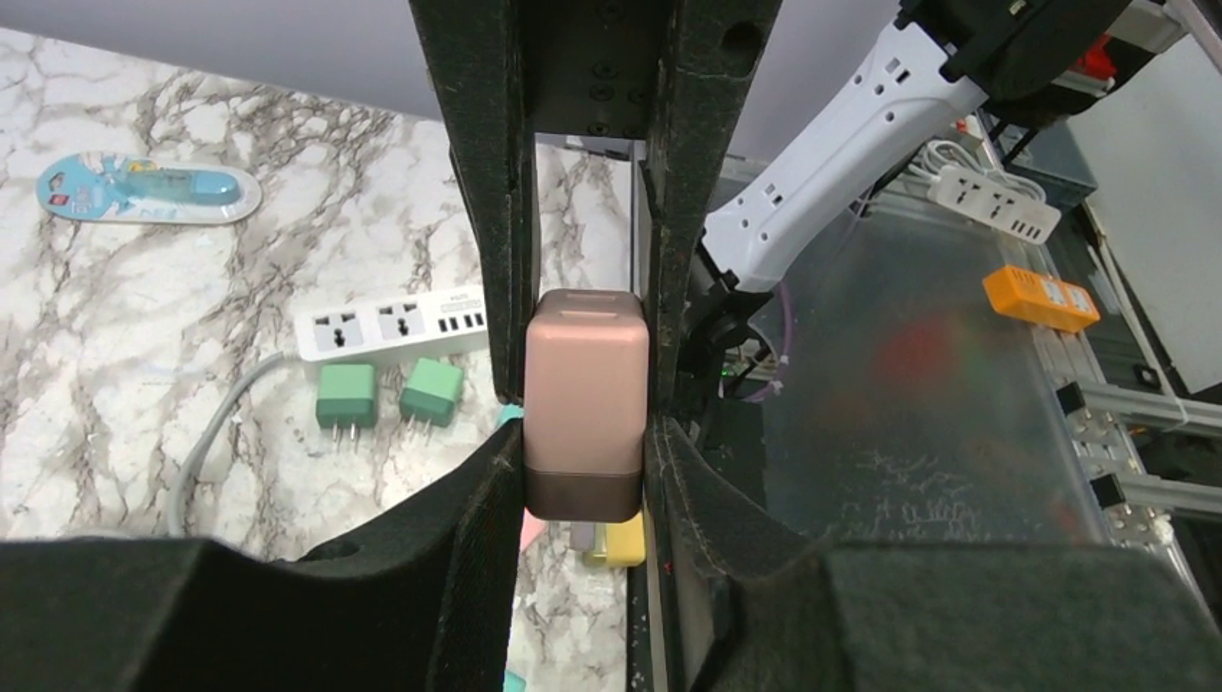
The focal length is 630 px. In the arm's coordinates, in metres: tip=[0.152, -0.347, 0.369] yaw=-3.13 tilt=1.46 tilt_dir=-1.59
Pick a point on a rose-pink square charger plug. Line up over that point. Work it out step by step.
Rose-pink square charger plug: pixel (584, 391)
Spot straight below the gripper: (586, 431)
Error right in the image: about -0.005 m
Error up in the image: about -0.001 m
Image right, in the arm's axes = (cos(yaw), sin(yaw)) = (cos(-3.13), sin(-3.13)) = (-1.000, -0.012)
Image up, in the arm's axes = (-sin(yaw), cos(yaw)) = (0.012, -1.000)
Move = error right * image right + error up * image up = -0.005 * (-1.000, -0.012) + (-0.001) * (0.012, -1.000) = (0.005, 0.001) m
Target = tip + move = (0.152, -0.347) + (0.005, 0.001) = (0.157, -0.346) m
Length of the move = sqrt(0.005^2 + 0.001^2) = 0.005 m
Lined up to begin with (within 0.02 m)? 0.005 < 0.02, so yes
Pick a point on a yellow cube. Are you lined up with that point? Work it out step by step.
Yellow cube: pixel (623, 542)
Spot straight below the gripper: (586, 431)
Error right in the image: about 0.095 m
Error up in the image: about 0.075 m (measured parallel to the ground, though from here the point appears below the landing spot)
Image right, in the arm's axes = (cos(yaw), sin(yaw)) = (cos(-3.13), sin(-3.13)) = (-1.000, -0.012)
Image up, in the arm's axes = (-sin(yaw), cos(yaw)) = (0.012, -1.000)
Move = error right * image right + error up * image up = 0.095 * (-1.000, -0.012) + 0.075 * (0.012, -1.000) = (-0.094, -0.076) m
Target = tip + move = (0.152, -0.347) + (-0.094, -0.076) = (0.058, -0.423) m
Length of the move = sqrt((-0.094)^2 + (-0.076)^2) = 0.121 m
Lined up (within 0.02 m)? 0.121 >= 0.02, so no
